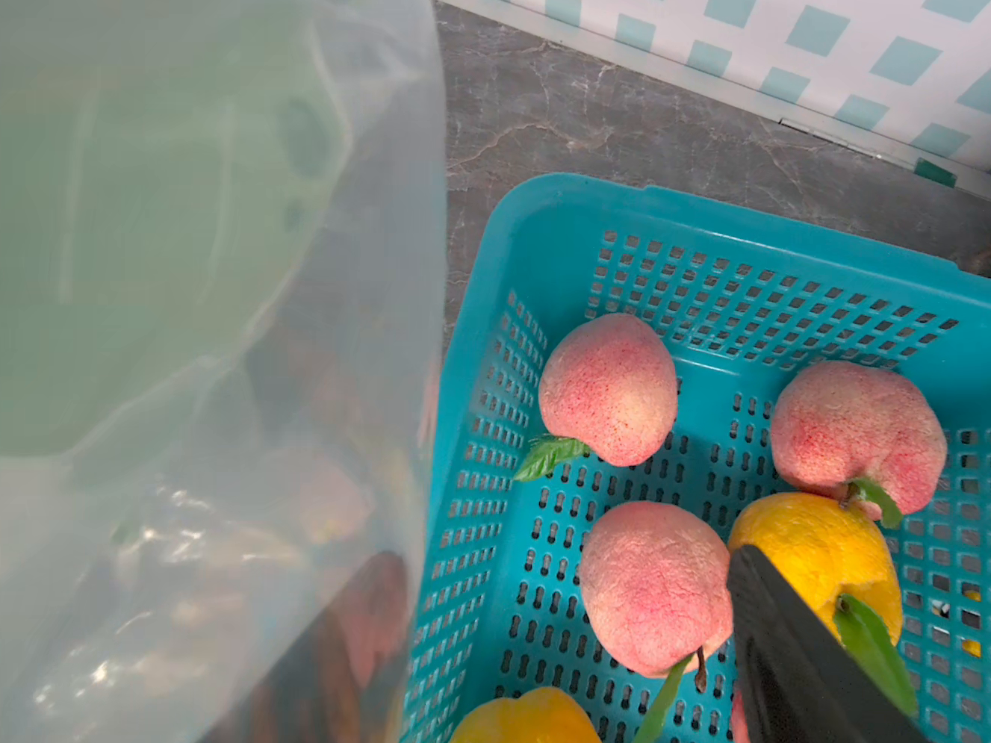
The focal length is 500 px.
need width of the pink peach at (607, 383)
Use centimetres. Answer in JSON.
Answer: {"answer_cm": 6.8}
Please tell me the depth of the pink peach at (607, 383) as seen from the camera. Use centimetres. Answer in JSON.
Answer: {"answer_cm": 23.5}
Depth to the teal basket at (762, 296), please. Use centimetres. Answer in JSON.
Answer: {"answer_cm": 24.7}
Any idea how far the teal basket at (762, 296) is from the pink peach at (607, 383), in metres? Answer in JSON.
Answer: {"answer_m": 0.087}
